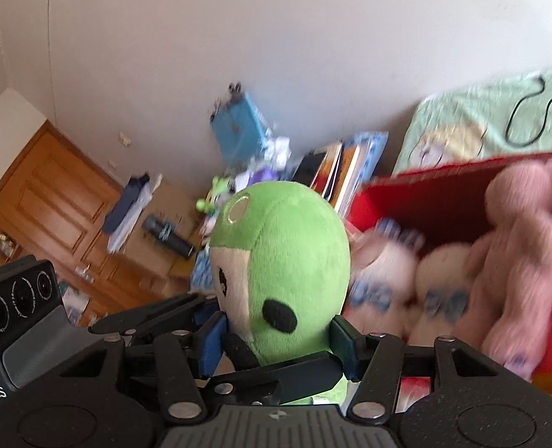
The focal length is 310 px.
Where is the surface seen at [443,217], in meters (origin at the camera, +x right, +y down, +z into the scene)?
(0.176, -0.009, 0.298)

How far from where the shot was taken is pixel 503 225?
18.1 cm

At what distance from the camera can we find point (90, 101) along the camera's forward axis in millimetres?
1348

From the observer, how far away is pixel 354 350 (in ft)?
0.311

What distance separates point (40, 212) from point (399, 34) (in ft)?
8.087

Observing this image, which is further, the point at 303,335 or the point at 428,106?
the point at 428,106

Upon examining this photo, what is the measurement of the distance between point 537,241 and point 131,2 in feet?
3.526

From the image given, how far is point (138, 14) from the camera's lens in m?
0.744

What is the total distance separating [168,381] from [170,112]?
1219 millimetres

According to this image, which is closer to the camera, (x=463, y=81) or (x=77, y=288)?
(x=463, y=81)

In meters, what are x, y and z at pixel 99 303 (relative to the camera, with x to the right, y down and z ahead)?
(-1.365, 0.595, 2.106)

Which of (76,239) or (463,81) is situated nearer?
(463,81)

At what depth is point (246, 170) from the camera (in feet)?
3.020

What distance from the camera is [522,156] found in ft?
0.643

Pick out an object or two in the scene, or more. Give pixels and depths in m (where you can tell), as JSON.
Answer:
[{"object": "cluttered box", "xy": [161, 222]}, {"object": "wooden cabinet", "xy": [48, 205], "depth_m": 1.933}, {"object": "pink bear", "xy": [518, 264], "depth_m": 0.149}]

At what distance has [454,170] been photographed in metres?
0.247

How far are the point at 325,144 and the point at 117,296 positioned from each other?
205.4 centimetres

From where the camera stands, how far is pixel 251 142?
882mm
